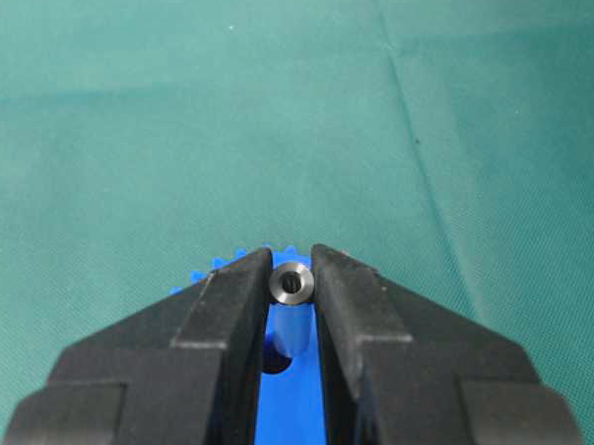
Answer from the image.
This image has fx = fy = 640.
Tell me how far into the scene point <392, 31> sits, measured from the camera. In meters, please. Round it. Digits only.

0.29

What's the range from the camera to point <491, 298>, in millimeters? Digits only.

230

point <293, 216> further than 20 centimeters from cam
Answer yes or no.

Yes.

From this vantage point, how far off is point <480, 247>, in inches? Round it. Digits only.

9

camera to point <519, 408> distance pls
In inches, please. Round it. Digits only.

3

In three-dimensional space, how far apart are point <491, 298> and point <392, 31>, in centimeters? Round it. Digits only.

13

